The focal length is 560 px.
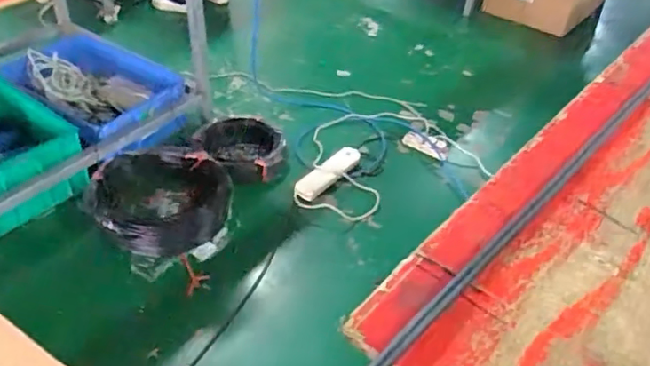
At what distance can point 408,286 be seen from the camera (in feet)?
2.154

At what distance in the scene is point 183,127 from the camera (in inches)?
79.25

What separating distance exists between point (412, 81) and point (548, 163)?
1676 millimetres

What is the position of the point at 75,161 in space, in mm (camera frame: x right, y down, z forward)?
(-797, -69, 1790)

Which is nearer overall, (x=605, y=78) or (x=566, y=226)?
(x=566, y=226)

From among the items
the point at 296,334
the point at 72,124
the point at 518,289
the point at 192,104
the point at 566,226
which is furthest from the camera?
the point at 192,104

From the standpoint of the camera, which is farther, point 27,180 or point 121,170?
point 121,170

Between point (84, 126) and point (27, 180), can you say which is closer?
point (27, 180)

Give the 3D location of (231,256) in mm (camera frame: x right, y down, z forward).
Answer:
(-278, 218, 1668)

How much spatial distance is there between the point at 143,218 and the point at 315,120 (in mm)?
776

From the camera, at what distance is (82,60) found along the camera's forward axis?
217.8 centimetres

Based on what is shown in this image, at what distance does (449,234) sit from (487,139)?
57.07 inches

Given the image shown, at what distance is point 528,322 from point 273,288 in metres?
1.080

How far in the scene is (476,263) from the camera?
2.226 feet

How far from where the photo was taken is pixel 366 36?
2.673 metres

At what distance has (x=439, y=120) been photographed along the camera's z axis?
2190 mm

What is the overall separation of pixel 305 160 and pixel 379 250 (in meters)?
0.489

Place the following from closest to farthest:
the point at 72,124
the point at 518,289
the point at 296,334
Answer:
1. the point at 518,289
2. the point at 296,334
3. the point at 72,124

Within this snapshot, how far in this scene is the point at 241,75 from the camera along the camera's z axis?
8.095 feet

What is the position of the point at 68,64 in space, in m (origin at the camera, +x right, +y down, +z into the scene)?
(-0.982, -0.454, 2.152)

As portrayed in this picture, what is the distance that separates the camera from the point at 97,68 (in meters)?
2.174

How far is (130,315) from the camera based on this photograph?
1.540 meters

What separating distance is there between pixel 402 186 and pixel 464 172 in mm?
233
